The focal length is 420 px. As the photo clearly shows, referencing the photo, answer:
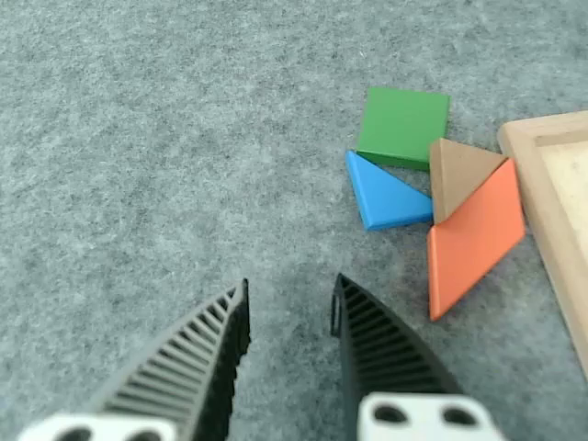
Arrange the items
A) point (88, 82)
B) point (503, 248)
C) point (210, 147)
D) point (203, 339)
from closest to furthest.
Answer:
point (203, 339) → point (503, 248) → point (210, 147) → point (88, 82)

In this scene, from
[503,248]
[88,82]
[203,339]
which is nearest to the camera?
[203,339]

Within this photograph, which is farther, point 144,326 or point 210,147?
point 210,147

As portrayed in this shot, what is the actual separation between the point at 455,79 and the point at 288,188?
0.094 m

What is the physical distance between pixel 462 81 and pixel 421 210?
0.075 m

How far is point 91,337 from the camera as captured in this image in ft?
0.496

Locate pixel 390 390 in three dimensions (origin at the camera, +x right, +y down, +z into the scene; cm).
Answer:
(2.0, 3.4, 8.1)

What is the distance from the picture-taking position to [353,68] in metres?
0.190

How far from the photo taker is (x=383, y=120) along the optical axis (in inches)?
6.67

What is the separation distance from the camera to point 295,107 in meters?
0.180

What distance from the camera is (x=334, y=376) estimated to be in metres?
0.140

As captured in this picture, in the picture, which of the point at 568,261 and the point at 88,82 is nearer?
the point at 568,261

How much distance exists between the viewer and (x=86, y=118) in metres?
0.186

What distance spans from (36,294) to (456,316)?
154 millimetres

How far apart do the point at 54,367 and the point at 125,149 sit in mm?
88

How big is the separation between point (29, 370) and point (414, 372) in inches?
5.32

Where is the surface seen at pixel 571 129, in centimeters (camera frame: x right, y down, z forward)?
(11.5, -3.5, 16.7)

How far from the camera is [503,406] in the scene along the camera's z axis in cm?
13.4

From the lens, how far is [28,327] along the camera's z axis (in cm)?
15.4

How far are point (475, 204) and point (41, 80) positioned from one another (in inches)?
7.84

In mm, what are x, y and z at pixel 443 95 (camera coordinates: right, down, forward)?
(65, -49, 171)

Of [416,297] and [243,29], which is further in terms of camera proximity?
[243,29]

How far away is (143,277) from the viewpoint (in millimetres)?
153
